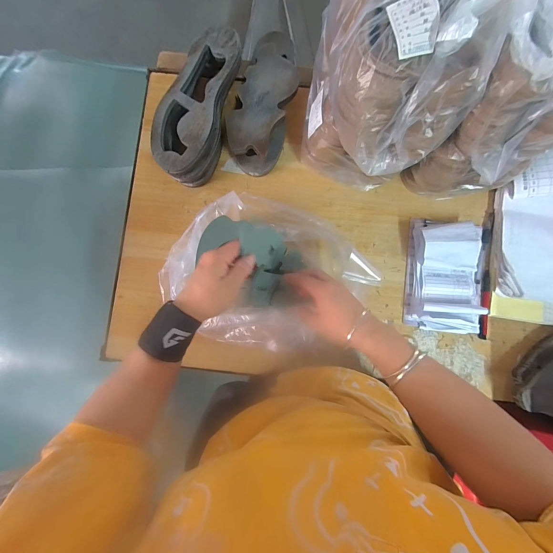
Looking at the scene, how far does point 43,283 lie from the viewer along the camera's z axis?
71.0 centimetres

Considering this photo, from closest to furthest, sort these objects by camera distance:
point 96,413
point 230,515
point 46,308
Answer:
point 230,515 < point 96,413 < point 46,308

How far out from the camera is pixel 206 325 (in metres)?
0.450

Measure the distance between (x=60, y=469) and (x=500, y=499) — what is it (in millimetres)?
364

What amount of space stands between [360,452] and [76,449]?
0.250 meters

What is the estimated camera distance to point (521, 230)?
1.693 feet

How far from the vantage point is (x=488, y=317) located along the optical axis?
1.738 feet

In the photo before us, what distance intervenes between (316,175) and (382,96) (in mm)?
220

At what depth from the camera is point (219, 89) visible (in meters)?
0.487

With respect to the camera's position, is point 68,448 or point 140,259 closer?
point 68,448

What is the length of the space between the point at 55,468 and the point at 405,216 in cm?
62.1

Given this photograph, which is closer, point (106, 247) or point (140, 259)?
point (140, 259)

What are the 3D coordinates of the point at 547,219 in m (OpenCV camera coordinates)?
(0.532, -0.113, 0.521)

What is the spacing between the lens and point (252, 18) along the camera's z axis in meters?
1.029

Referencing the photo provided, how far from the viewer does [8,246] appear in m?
0.701

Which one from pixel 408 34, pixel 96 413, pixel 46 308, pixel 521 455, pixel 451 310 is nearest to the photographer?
pixel 521 455

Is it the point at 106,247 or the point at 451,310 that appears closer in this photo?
the point at 451,310

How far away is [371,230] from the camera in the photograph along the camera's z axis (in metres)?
0.543

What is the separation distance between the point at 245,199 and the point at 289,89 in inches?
9.93

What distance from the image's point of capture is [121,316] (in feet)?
1.694

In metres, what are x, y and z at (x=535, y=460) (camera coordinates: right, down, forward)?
(0.212, 0.151, 0.218)

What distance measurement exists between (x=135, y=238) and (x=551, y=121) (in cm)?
69.1

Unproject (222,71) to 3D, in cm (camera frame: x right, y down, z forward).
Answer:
(-9.9, -37.7, 48.8)
